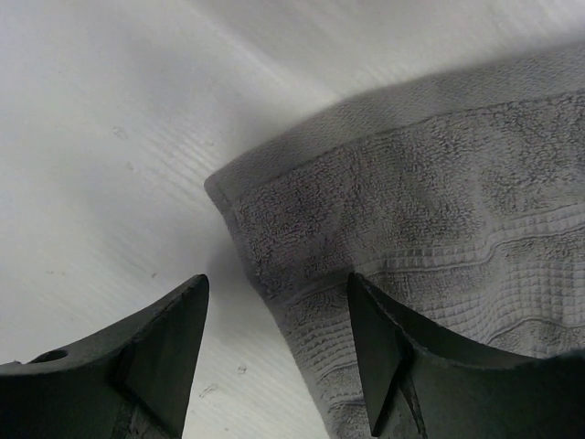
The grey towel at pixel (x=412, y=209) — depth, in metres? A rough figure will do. 0.14
